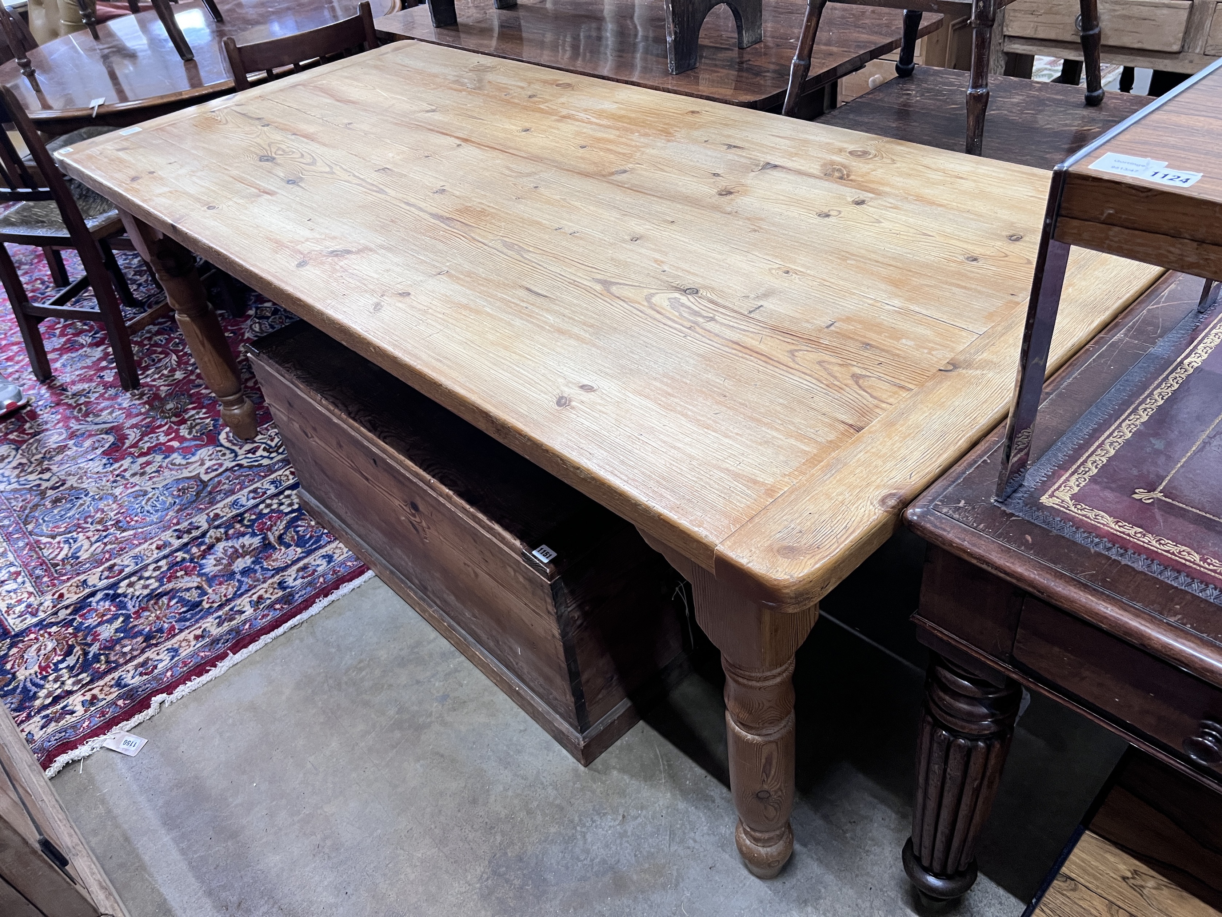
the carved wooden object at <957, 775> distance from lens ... 197 centimetres
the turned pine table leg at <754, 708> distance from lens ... 200 centimetres
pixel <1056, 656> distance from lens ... 167 centimetres
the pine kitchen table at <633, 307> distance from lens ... 211 centimetres
